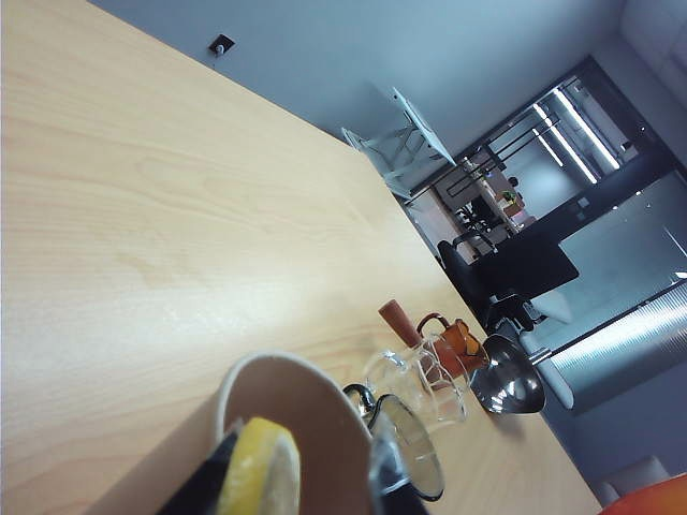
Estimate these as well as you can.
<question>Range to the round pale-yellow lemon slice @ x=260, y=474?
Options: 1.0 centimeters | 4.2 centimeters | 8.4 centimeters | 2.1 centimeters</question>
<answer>8.4 centimeters</answer>
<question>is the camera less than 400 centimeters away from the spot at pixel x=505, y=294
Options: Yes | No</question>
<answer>Yes</answer>
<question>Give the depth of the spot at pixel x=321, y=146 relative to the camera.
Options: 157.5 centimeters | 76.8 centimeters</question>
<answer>76.8 centimeters</answer>
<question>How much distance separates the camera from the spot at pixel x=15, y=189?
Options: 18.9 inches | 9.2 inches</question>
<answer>9.2 inches</answer>
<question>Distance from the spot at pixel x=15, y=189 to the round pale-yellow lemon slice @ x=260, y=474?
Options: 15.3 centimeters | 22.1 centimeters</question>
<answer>22.1 centimeters</answer>
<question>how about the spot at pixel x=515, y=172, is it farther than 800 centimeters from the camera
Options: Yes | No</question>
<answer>No</answer>
